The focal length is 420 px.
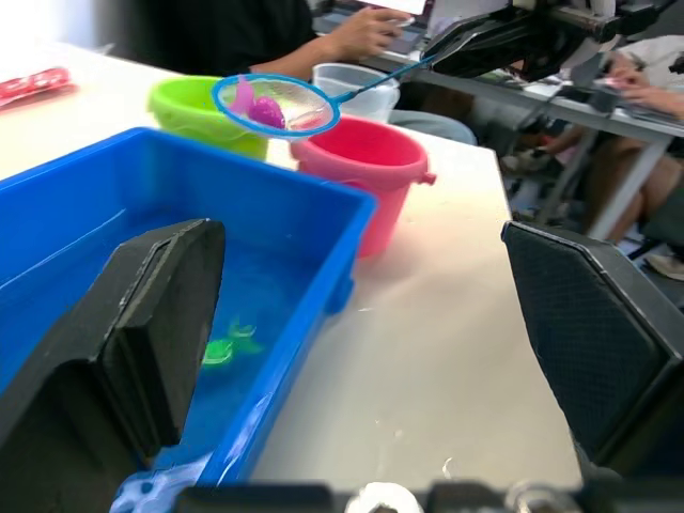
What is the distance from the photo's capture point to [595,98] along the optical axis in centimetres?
101.7

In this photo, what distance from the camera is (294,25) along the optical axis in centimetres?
102.1

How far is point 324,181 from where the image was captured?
28.8cm

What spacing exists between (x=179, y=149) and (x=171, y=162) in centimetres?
1.4

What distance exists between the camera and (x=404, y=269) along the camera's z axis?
0.362 metres

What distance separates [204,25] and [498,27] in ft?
2.556

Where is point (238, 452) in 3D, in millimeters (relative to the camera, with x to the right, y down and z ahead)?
(-31, 61, 128)

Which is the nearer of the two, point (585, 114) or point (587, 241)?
point (587, 241)

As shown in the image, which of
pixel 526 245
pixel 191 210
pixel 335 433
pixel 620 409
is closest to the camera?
pixel 620 409

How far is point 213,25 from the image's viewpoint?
34.11 inches

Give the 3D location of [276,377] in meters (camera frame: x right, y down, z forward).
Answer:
(-0.024, 0.046, 0.158)

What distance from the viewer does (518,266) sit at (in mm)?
92

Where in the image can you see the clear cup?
(369,109)

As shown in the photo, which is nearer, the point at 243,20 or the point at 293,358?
the point at 293,358

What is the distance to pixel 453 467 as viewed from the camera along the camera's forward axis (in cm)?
21.9

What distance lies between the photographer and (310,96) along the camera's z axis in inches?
12.19

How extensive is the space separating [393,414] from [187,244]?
0.199 m

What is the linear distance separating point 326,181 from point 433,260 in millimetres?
143
